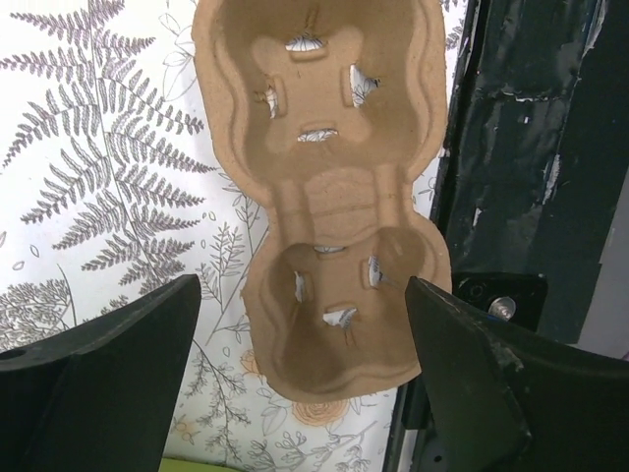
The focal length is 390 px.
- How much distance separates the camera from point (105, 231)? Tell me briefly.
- Point (105, 231) lies at roughly 20.6 centimeters from the camera.
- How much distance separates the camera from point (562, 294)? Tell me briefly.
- Point (562, 294) lies at roughly 27.1 centimeters from the camera.
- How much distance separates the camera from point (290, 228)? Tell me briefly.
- Point (290, 228) lies at roughly 18.1 centimeters from the camera.
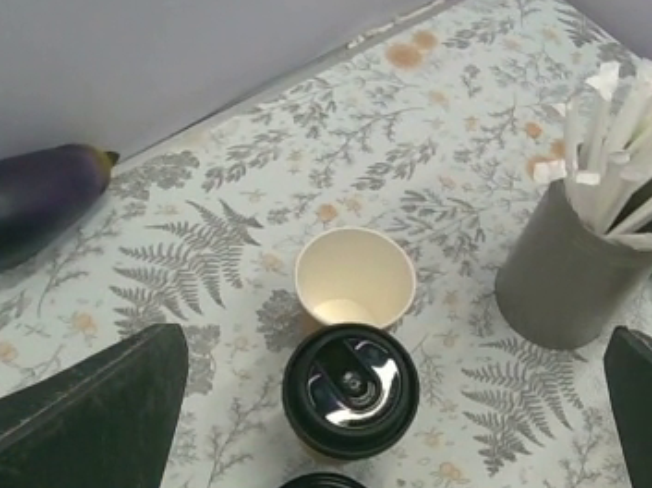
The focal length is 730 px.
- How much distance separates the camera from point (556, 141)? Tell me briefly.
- Point (556, 141) lies at roughly 74.8 centimeters from the camera.
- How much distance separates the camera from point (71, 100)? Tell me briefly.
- Point (71, 100) lies at roughly 60.4 centimeters from the camera.
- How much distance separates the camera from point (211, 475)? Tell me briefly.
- Point (211, 475) lies at roughly 52.3 centimeters from the camera.
